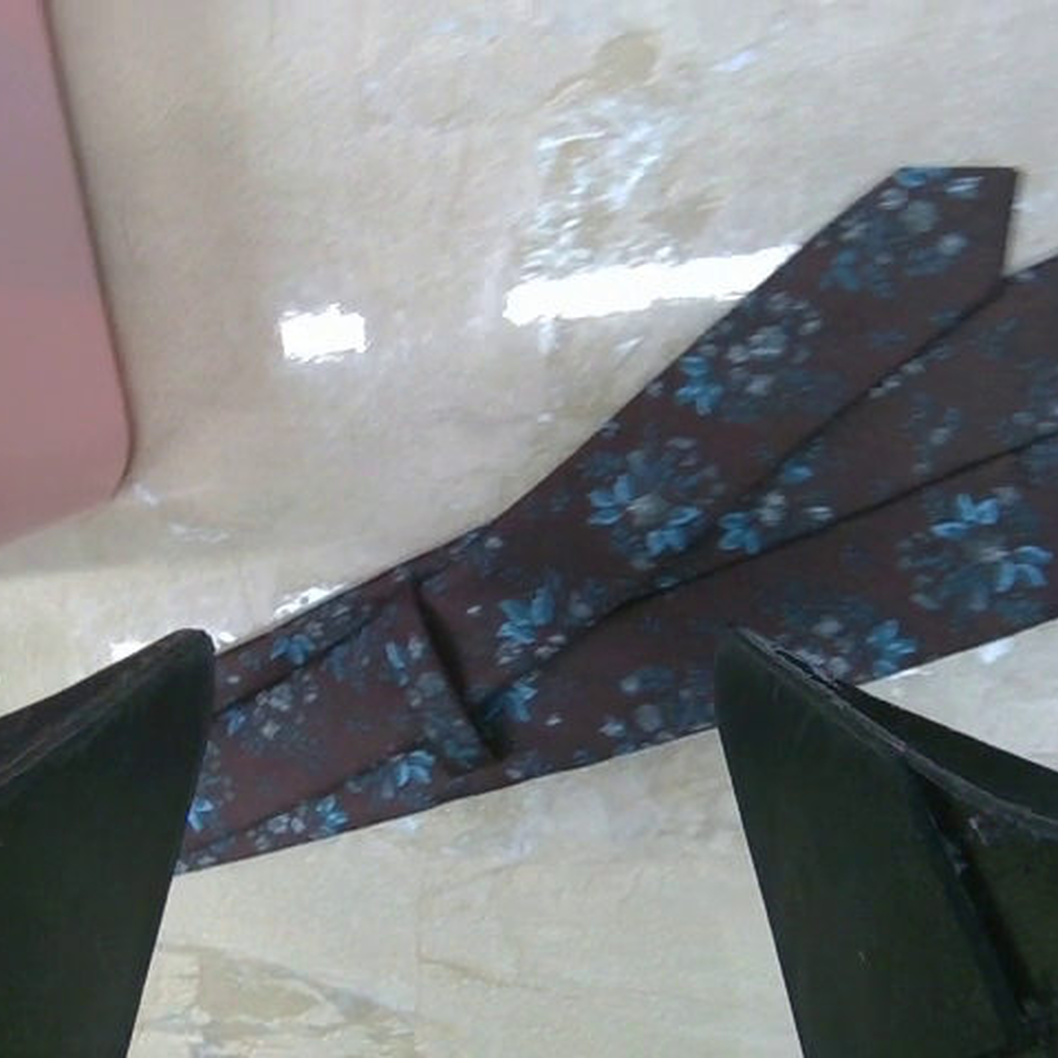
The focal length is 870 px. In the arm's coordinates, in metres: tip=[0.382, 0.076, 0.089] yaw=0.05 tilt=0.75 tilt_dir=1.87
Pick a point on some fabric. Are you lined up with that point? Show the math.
Fabric: pixel (887, 472)
Spot straight below the gripper: (521, 575)
Offset right in the image ≈ 0.082 m
Offset up in the image ≈ 0.027 m
Image right, in the arm's axes = (cos(yaw), sin(yaw)) = (cos(0.05), sin(0.05)) = (0.999, 0.050)
Image up, in the arm's axes = (-sin(yaw), cos(yaw)) = (-0.050, 0.999)
Move = offset right * image right + offset up * image up = 0.082 * (0.999, 0.050) + 0.027 * (-0.050, 0.999) = (0.081, 0.031) m
Goal = tip + move = (0.382, 0.076) + (0.081, 0.031) = (0.463, 0.107) m
Distance to move = sqrt(0.081^2 + 0.031^2) = 0.087 m
Lined up (within 0.02 m)? 0.087 >= 0.02, so no
